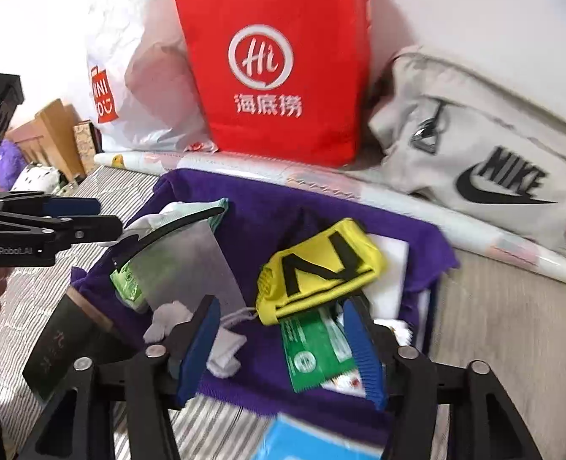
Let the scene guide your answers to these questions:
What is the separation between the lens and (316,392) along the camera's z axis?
0.18 metres

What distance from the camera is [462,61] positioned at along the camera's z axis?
184 mm

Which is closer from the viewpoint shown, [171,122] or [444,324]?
[444,324]

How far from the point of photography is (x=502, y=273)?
0.23 meters

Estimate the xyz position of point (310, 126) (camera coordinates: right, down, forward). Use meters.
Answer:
(0.035, -0.131, 0.309)

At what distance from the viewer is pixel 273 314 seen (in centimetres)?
18.4

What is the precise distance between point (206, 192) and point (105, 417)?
291 millimetres

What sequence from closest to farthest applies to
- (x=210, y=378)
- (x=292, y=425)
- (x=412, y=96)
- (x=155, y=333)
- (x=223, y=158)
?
(x=292, y=425) < (x=210, y=378) < (x=155, y=333) < (x=412, y=96) < (x=223, y=158)

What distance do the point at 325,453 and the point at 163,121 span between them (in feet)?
1.43

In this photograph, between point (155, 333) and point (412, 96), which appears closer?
point (155, 333)

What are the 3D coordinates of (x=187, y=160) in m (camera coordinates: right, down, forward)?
(-0.133, -0.097, 0.336)

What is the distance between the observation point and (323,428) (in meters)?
0.12

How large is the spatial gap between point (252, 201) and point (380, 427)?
260 millimetres

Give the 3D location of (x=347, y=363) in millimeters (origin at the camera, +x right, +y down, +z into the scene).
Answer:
(50, 103, 178)

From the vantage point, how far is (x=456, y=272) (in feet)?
0.78

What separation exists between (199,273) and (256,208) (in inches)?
4.14

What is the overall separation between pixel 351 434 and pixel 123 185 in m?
0.47

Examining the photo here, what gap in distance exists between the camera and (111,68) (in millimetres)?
267

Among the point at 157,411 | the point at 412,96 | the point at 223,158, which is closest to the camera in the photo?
the point at 157,411

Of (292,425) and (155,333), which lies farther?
(155,333)

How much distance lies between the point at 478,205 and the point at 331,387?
0.794ft

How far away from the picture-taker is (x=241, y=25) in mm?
230

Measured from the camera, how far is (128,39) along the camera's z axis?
246 millimetres
